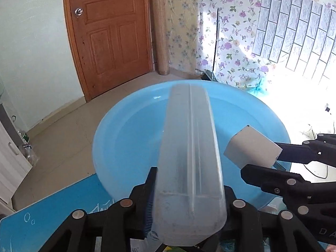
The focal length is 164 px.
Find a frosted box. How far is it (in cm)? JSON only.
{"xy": [190, 159], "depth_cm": 9.3}
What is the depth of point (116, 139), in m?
0.201
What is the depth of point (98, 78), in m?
1.389
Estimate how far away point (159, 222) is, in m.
0.067
